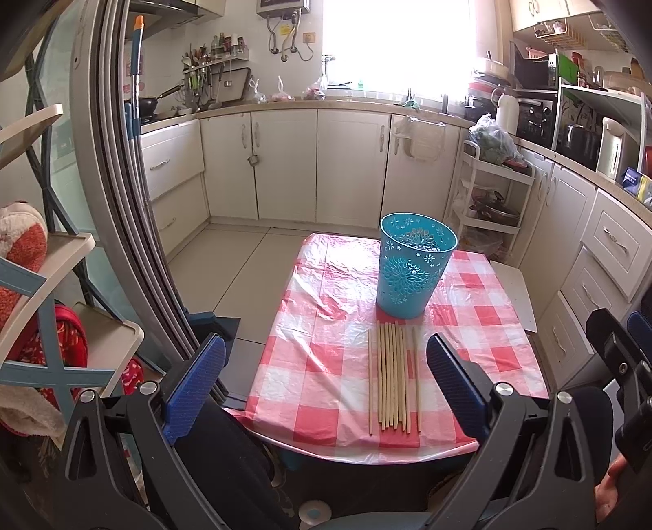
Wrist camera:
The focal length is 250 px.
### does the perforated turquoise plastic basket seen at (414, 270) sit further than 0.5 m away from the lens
No.

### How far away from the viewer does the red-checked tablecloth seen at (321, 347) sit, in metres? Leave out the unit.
0.39

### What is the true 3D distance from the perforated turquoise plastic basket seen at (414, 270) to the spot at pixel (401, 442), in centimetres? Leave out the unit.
25

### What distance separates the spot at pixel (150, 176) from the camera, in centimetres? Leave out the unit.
92

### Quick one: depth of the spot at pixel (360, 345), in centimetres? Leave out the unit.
39

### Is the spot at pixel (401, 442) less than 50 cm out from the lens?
Yes.

